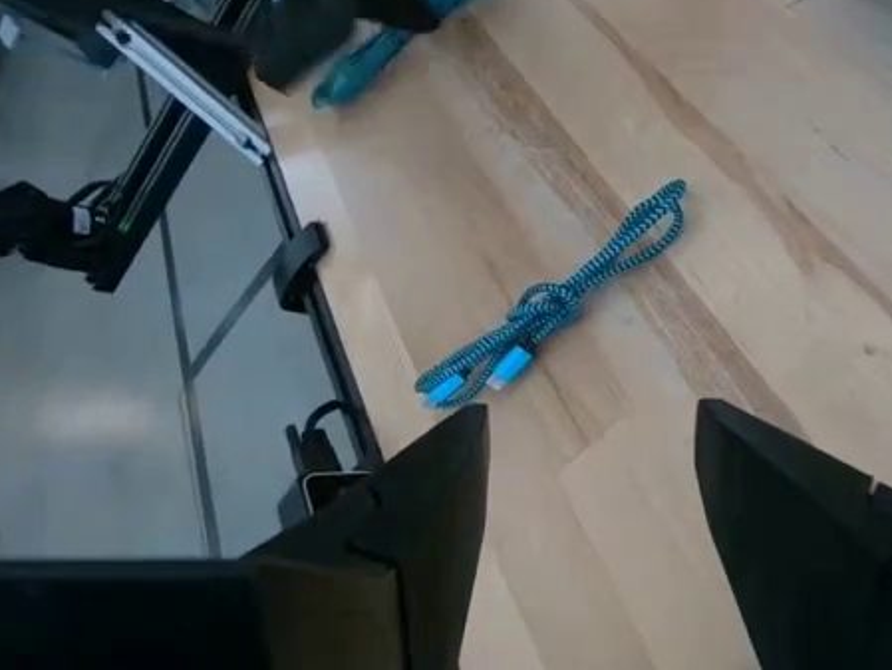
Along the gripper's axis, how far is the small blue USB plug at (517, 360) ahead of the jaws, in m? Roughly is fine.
About 0.17 m
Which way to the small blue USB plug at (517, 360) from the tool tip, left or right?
Left
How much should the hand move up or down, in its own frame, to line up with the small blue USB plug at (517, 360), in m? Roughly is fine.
Down: 0.07 m
